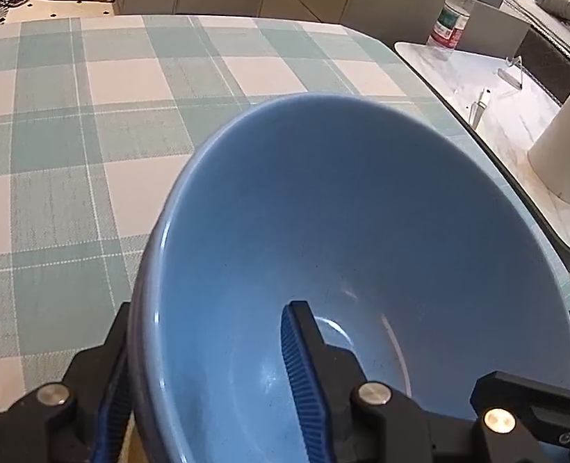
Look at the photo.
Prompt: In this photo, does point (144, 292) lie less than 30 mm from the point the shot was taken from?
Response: no

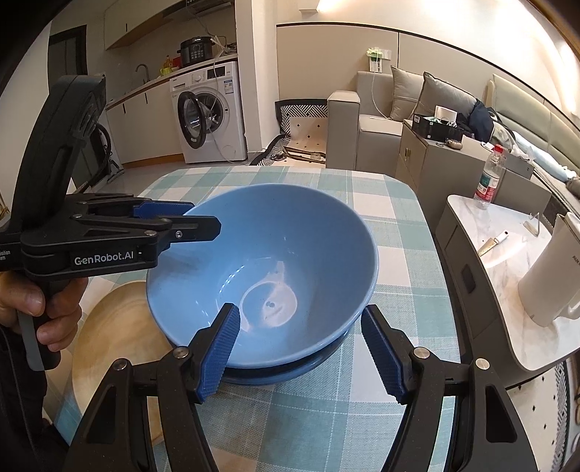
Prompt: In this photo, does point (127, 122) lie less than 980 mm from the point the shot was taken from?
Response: no

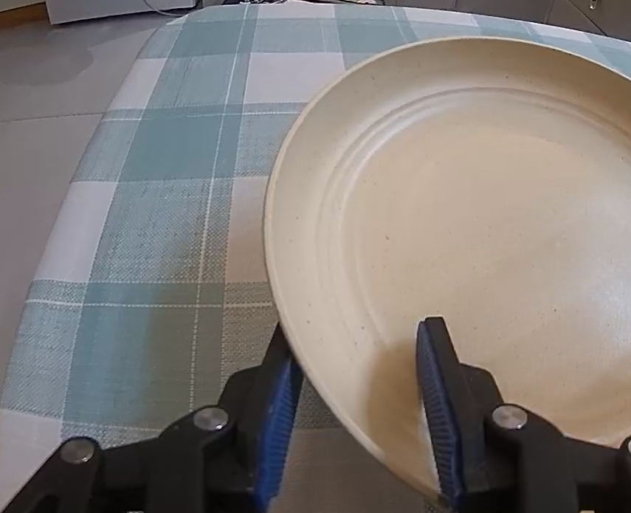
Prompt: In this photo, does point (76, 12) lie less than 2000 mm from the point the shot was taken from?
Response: yes

